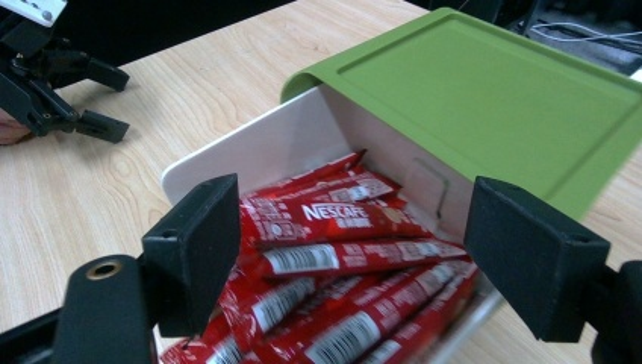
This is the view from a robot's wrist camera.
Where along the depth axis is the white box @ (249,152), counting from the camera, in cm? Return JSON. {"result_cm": 18.3}
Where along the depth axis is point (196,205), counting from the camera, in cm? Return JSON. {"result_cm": 7.8}
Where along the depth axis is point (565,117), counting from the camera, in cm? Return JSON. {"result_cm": 15.7}
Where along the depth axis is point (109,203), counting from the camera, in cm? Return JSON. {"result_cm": 28.8}
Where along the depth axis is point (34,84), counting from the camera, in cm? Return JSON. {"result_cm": 28.8}
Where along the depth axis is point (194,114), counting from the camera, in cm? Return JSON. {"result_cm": 36.5}
